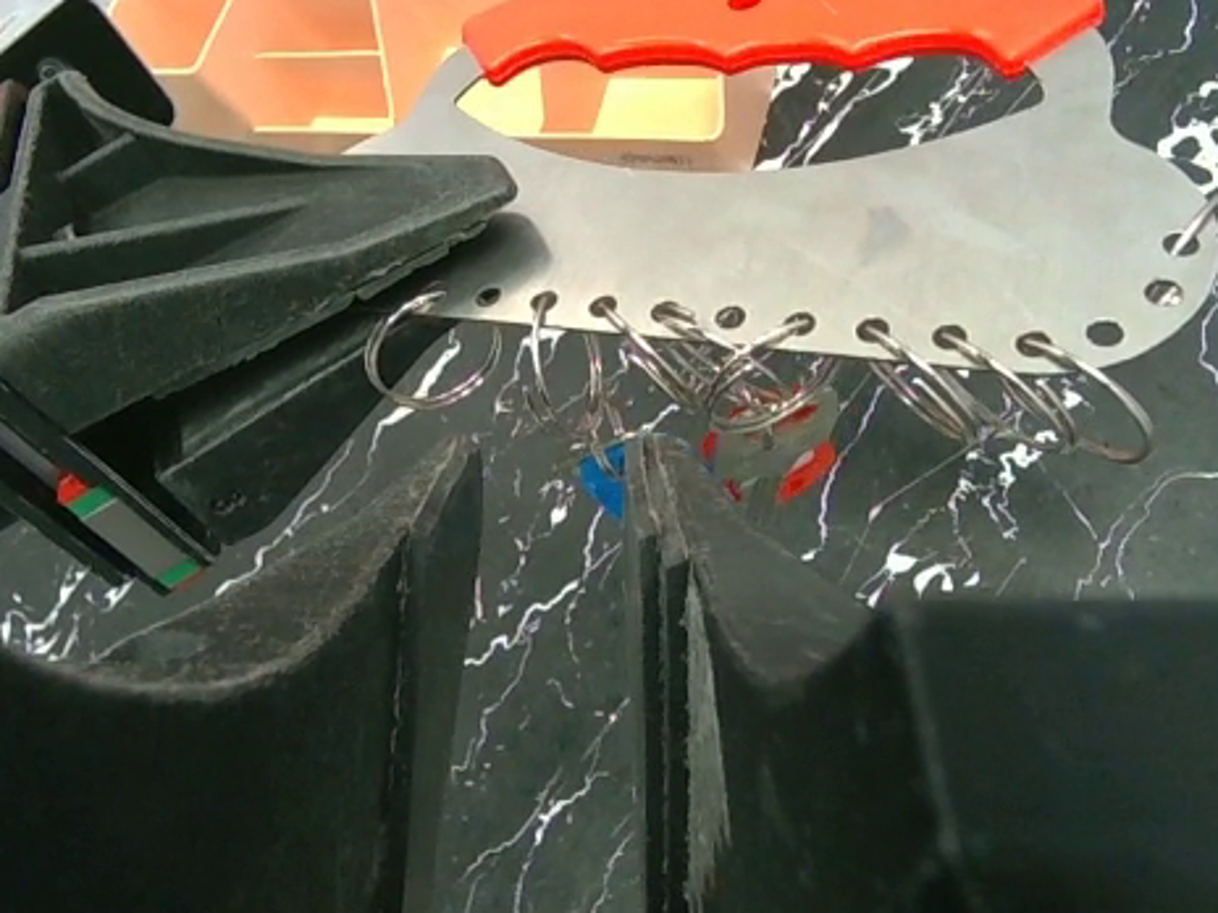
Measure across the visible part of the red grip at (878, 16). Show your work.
True size ≈ 11.5 cm
Edges: (468, 21), (1103, 14)
Size in the image = √((1103 − 468)² + (21 − 14)²) = 635 px
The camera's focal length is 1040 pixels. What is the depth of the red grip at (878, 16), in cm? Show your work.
Depth = focal length × true size / size in the image = 1040 × 11.5 / 635 = 18.8 cm
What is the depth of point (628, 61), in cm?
18.9
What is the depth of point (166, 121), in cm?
27.5
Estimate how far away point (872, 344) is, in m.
0.138
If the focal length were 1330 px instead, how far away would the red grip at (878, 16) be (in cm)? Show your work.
Depth = focal length × true size / size in the image = 1330 × 11.5 / 635 = 24.1 cm
